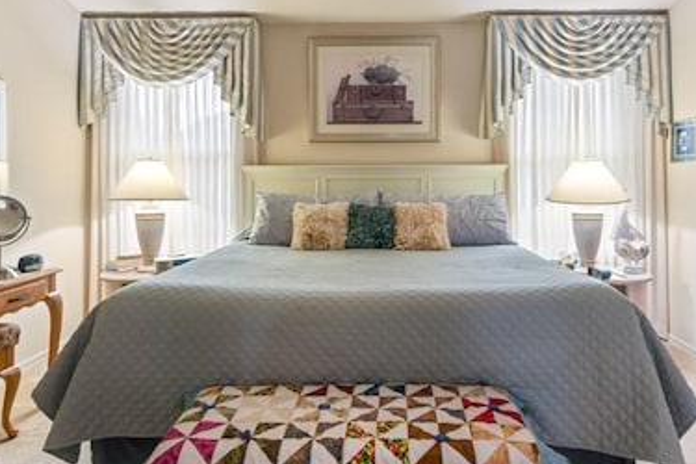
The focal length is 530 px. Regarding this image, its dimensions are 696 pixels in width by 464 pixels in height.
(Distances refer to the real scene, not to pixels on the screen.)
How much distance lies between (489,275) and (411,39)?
92.1 inches

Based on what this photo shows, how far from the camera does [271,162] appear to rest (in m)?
4.18

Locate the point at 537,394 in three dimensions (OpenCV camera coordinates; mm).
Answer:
(655, 550, 1871)

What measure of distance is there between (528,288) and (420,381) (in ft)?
1.67

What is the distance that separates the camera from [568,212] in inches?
159

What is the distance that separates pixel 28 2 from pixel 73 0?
17.8 inches

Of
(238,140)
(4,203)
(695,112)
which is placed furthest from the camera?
(238,140)

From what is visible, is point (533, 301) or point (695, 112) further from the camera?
point (695, 112)

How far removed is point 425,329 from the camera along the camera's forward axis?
1900 millimetres

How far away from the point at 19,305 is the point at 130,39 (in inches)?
87.4

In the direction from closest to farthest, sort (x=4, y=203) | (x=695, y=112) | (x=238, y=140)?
(x=4, y=203) → (x=695, y=112) → (x=238, y=140)

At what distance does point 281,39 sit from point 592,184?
2.52m

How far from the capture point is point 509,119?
394 centimetres

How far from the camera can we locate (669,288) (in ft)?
12.7

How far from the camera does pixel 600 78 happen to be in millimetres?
3867

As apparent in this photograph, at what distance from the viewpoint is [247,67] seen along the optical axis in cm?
395

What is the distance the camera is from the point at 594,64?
12.4 feet

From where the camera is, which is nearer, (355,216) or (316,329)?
(316,329)

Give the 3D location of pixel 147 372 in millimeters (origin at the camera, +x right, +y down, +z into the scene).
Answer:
(-694, 478, 1966)

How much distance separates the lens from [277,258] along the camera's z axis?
9.46 ft

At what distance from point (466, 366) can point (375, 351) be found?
320mm

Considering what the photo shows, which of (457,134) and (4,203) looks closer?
(4,203)

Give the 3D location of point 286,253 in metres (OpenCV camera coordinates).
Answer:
(-0.34, 0.11, 3.10)
